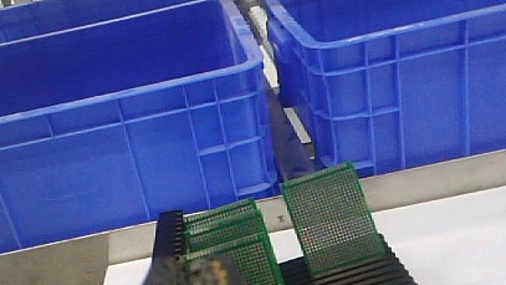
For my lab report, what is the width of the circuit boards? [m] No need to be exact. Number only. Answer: 0.06
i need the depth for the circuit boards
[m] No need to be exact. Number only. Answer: 0.47
